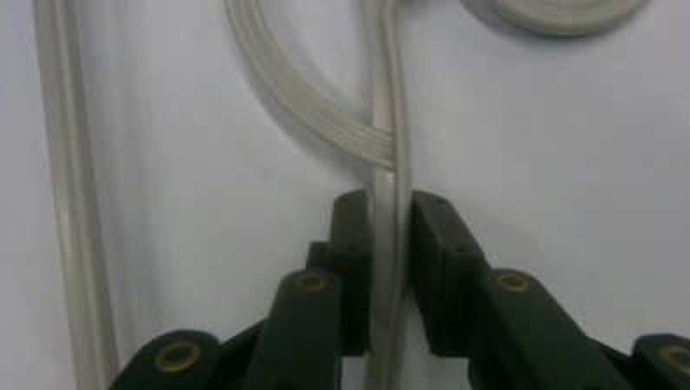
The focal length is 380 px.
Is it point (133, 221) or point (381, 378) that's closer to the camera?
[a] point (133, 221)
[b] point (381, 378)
b
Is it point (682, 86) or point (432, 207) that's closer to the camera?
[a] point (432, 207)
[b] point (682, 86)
a
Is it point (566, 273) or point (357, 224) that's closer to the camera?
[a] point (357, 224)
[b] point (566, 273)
a
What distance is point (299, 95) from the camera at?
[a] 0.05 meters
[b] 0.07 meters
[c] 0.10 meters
c
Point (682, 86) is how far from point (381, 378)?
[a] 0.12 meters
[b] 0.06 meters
a
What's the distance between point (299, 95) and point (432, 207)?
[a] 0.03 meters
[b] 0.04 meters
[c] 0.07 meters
b
